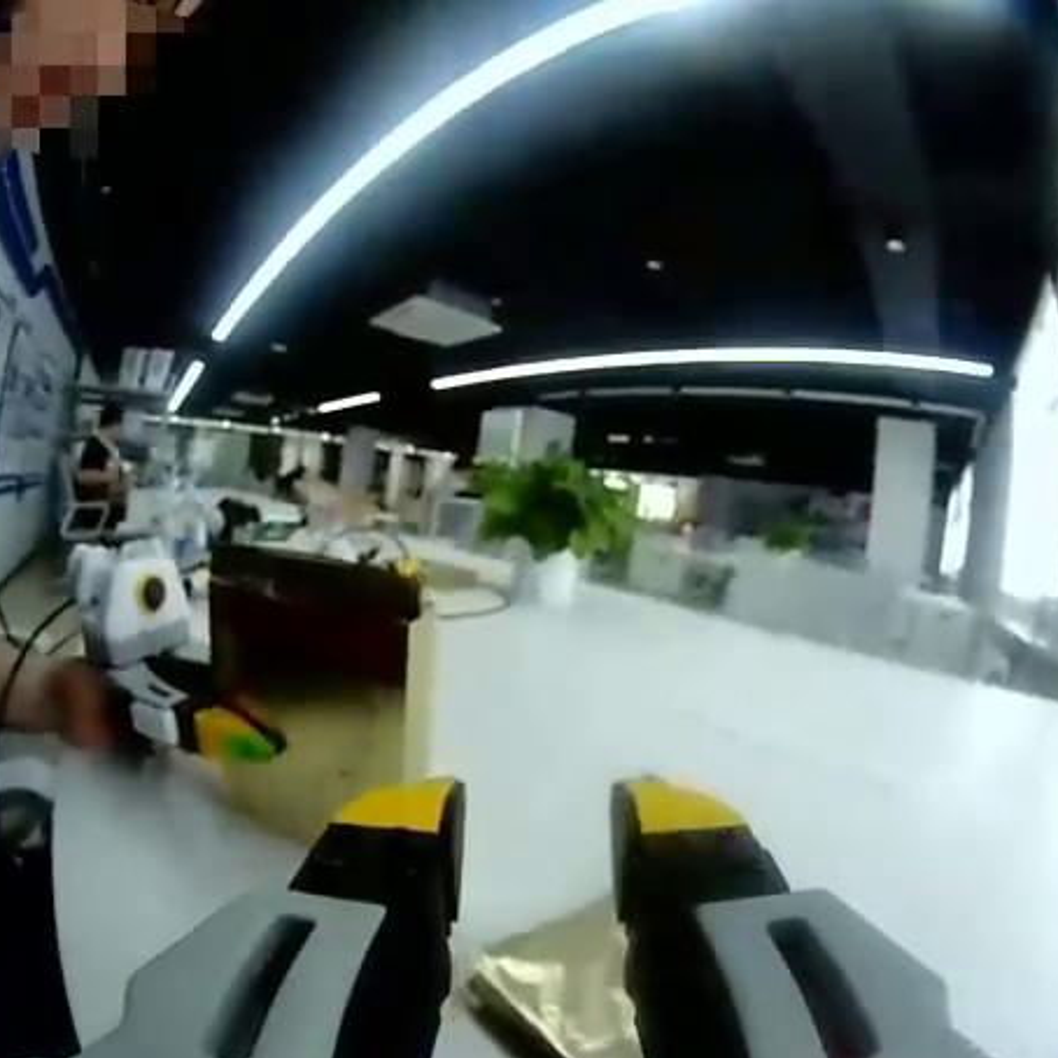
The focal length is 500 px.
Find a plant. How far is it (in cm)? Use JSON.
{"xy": [546, 502], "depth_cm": 95.7}
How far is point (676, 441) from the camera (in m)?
5.59
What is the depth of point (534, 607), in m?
1.00
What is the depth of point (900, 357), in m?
2.98
